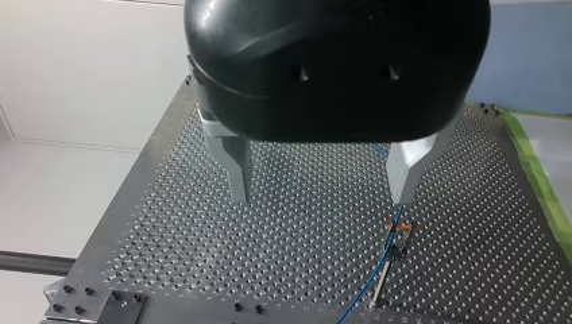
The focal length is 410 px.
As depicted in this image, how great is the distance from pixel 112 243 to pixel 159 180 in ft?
0.53

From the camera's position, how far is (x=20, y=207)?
161.7cm

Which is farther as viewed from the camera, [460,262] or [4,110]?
[4,110]

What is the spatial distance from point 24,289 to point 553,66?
1.76m

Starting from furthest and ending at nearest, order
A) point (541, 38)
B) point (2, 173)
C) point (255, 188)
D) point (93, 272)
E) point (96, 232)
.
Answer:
point (2, 173) → point (541, 38) → point (255, 188) → point (96, 232) → point (93, 272)

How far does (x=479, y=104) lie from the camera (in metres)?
1.08

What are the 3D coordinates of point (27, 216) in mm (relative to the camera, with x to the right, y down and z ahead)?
(-1012, 161, 1583)

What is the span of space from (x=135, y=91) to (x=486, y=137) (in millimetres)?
1325

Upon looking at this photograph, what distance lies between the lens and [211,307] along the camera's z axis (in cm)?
57.8

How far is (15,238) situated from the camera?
150.4 cm

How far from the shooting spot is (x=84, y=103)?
1.74 meters

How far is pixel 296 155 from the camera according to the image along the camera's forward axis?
0.86 meters

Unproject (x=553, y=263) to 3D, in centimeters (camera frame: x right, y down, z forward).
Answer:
(43.5, 14.7, 67.9)

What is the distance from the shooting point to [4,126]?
1.98 m

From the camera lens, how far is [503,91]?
1.13m

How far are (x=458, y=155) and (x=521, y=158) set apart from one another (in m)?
0.14

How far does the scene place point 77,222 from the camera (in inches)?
62.06

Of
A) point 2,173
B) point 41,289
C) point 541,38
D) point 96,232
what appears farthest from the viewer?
point 2,173

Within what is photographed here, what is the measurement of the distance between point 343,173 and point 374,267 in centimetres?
23.3

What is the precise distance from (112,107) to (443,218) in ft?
4.85

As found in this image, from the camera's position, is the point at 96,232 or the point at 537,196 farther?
the point at 537,196

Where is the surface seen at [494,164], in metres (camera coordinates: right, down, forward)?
(0.437, -0.023, 0.882)

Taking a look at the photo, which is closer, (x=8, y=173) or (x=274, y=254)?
(x=274, y=254)
